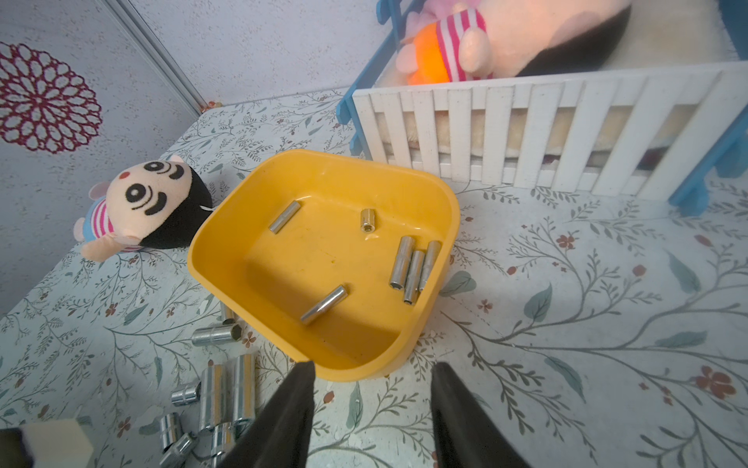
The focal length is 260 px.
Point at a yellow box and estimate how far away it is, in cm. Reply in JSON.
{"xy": [269, 273], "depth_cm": 29.7}
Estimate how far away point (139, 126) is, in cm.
62.6
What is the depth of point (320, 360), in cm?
18.1
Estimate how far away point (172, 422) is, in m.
0.228
